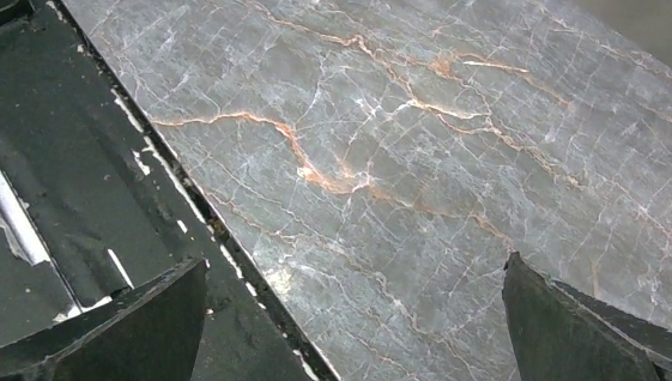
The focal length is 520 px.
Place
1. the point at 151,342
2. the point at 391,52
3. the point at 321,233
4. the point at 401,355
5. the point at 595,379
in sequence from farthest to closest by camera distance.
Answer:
the point at 391,52 → the point at 321,233 → the point at 401,355 → the point at 151,342 → the point at 595,379

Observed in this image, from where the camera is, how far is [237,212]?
0.230 meters

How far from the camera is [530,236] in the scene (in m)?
0.227

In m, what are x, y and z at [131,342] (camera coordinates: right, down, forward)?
(-0.039, 0.029, 0.100)

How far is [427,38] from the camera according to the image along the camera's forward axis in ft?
0.906

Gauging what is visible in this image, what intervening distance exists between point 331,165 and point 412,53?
8.0 centimetres

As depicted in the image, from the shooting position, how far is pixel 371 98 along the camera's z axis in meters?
0.258

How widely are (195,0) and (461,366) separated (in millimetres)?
227

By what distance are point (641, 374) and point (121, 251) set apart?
0.199m

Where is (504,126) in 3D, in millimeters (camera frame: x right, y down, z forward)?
(84, -31, 253)

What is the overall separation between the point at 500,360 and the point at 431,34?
6.68 inches

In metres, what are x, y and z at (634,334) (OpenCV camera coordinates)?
(0.052, 0.025, 0.086)

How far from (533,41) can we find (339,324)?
0.184 meters

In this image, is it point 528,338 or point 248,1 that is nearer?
point 528,338

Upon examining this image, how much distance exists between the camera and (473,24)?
0.924ft

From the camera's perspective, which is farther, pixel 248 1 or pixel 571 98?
pixel 248 1

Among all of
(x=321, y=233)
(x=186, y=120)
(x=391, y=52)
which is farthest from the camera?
(x=391, y=52)

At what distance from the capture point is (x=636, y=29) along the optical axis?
210mm

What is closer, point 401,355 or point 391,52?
point 401,355

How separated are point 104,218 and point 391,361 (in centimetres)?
13.5

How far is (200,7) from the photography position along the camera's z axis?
0.925 ft

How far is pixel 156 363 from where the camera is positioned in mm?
111

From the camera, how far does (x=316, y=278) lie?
217mm
